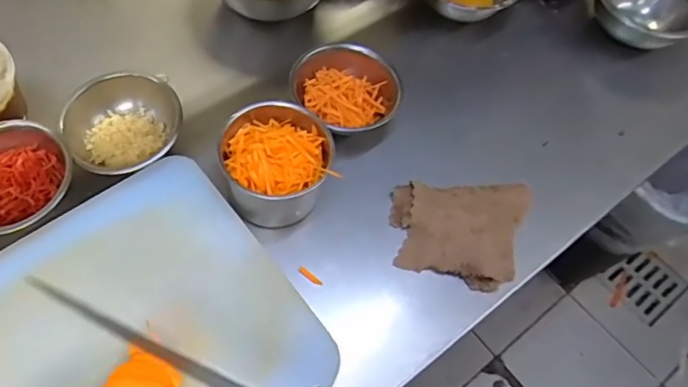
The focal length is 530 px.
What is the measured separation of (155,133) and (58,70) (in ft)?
0.744

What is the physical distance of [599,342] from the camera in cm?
162.3

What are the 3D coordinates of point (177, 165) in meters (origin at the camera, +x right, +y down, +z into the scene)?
(-0.210, -0.035, 0.651)

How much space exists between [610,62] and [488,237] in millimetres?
418

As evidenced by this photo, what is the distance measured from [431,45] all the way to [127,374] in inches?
28.11

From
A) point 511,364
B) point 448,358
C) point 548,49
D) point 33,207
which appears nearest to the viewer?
point 33,207

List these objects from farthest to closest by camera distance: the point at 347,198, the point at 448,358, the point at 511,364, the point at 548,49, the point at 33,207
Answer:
the point at 511,364 → the point at 448,358 → the point at 548,49 → the point at 347,198 → the point at 33,207

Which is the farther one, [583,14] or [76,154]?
[583,14]

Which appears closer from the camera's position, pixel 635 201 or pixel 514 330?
pixel 635 201

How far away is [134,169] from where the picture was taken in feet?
2.091

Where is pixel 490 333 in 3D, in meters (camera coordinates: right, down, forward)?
(0.453, 0.437, 1.777)

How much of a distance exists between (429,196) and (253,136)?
23.9 centimetres

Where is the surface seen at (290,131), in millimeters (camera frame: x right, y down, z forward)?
(-68, -77, 656)

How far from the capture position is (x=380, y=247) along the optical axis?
2.275 ft

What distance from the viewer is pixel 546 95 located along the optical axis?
0.848m

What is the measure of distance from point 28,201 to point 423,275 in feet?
1.623

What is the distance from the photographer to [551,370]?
164.0 centimetres

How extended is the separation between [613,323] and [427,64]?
1100 mm

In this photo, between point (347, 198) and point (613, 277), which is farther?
point (613, 277)

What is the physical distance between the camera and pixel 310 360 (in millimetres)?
591

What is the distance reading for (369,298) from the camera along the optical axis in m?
0.656

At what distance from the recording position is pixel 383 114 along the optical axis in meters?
0.755

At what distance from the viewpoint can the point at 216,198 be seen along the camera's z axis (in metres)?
0.636
